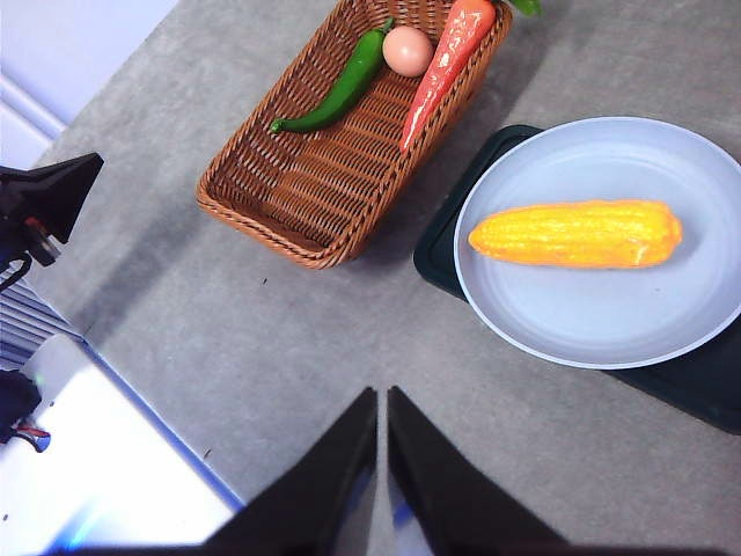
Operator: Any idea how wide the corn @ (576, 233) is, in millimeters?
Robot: ~43 mm.
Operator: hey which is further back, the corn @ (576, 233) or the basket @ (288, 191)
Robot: The basket.
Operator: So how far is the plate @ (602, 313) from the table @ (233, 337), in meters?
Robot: ~0.308 m.
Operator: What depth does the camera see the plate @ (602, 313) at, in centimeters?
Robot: ~35.8 cm.
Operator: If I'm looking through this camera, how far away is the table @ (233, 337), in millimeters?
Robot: ~473 mm.
